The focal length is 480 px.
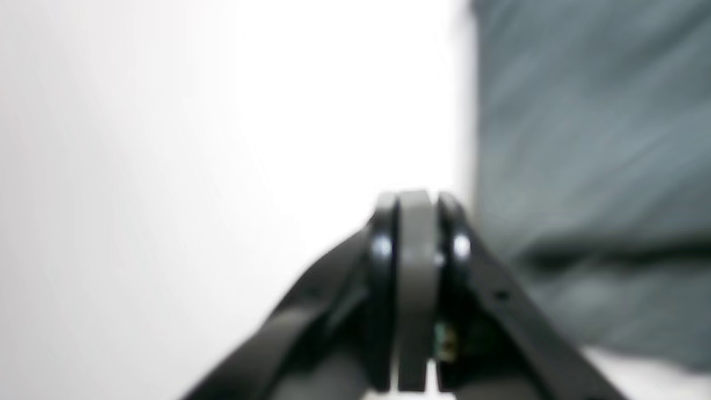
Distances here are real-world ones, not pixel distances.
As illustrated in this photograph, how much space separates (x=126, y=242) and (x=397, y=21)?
0.472 ft

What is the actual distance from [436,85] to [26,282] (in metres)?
0.192

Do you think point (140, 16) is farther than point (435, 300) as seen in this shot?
Yes

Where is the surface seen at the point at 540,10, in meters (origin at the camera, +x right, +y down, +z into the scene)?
(0.073, -0.074, 0.190)

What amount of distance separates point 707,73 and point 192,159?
20.8cm

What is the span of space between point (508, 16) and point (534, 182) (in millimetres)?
67

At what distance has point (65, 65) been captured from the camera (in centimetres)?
22.6

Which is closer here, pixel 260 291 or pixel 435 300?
pixel 435 300

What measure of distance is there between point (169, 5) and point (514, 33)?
0.471 feet

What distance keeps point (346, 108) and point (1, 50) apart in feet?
0.518

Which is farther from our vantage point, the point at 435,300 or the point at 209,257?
the point at 209,257

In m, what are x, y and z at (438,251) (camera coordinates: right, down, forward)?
(0.017, 0.011, 0.096)

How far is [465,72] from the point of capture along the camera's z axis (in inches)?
7.50

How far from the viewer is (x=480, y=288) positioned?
8.5 centimetres

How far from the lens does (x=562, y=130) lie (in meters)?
0.181

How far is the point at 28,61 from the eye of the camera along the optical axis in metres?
0.230

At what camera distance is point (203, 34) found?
0.214m

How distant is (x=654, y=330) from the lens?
0.543ft

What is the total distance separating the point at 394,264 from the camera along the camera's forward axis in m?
0.096

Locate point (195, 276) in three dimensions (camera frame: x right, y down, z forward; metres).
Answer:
(-0.065, 0.032, 0.202)

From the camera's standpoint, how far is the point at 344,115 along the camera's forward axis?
0.648ft
